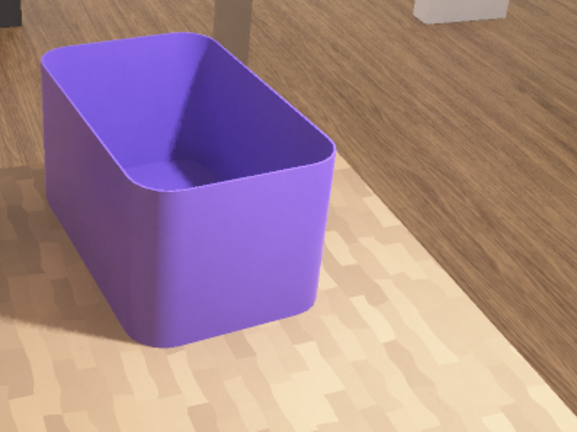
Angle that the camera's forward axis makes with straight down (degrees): 58°
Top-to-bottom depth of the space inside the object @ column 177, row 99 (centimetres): 18 centimetres
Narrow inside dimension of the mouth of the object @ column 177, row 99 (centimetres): 21 centimetres
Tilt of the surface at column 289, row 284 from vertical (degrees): 0°
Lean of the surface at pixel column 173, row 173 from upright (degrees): 90°
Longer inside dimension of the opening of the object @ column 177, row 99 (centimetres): 34 centimetres
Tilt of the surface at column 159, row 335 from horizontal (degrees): 90°
